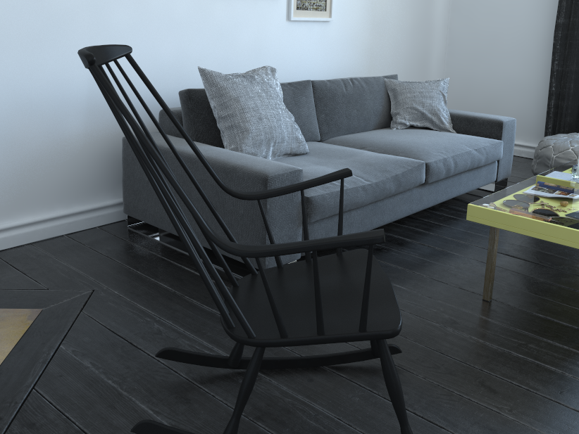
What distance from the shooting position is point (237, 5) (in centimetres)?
356

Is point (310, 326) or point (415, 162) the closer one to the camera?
point (310, 326)

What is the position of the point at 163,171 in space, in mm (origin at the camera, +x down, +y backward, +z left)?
(-102, -1380, 281)

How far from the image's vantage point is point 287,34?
12.9 ft

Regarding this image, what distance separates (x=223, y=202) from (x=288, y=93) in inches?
44.4

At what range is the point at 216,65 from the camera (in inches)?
140

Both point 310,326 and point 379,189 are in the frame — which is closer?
point 310,326

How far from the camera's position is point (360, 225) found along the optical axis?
2.97 meters

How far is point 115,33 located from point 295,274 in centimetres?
184

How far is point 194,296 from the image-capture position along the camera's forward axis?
2.50 meters

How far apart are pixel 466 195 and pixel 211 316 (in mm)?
2238

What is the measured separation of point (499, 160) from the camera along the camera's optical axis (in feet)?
13.1

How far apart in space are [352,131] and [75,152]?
1718 millimetres

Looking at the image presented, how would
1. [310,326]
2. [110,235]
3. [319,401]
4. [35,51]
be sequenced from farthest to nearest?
[110,235], [35,51], [319,401], [310,326]

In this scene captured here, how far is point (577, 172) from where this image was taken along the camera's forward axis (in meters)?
2.85

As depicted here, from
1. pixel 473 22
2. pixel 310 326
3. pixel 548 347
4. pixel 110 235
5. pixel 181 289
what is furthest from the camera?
pixel 473 22

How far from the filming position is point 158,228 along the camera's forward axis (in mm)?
3212

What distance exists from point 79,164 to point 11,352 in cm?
124

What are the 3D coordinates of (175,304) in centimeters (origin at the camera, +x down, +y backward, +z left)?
(33, -243, 44)

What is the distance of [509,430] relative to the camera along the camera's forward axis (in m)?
1.76

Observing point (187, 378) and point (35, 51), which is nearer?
point (187, 378)

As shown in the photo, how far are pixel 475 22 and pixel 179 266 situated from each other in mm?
3716

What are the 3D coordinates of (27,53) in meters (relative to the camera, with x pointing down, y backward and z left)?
(-0.73, -2.76, 1.18)
